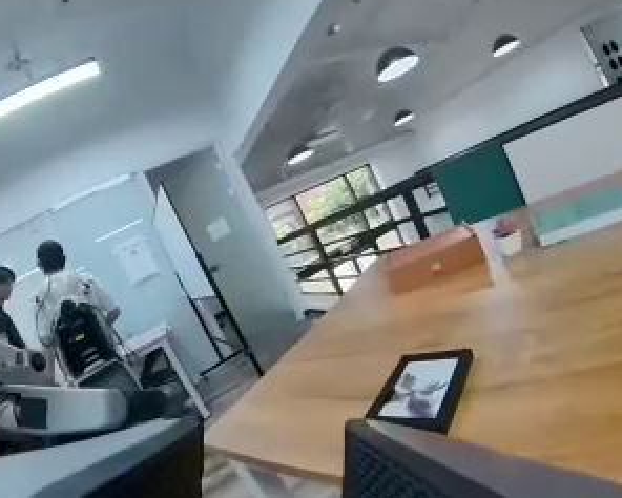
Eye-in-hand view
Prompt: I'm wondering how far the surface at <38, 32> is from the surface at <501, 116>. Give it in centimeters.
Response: About 698.4 cm.

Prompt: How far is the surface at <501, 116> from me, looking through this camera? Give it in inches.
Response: I'd estimate 215.9 in.

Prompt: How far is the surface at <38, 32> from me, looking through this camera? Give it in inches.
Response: Maybe 75.1 in.

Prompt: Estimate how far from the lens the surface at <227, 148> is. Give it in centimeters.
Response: Its depth is about 366.5 cm.

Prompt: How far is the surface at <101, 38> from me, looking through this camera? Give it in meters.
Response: Roughly 2.411 m from the viewpoint.

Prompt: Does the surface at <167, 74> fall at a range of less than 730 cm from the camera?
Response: yes

